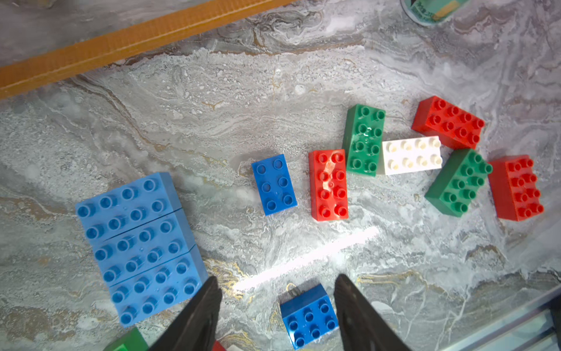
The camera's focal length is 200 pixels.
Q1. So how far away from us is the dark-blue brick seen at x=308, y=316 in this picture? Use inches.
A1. 7.3

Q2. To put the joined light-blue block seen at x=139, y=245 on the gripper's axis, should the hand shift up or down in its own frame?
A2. down

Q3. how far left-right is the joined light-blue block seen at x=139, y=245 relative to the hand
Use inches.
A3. left: 4.2

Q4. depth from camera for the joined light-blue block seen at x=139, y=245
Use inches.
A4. 5.9

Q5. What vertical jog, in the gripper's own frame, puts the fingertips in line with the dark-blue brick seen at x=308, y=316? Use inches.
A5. down: 4.3

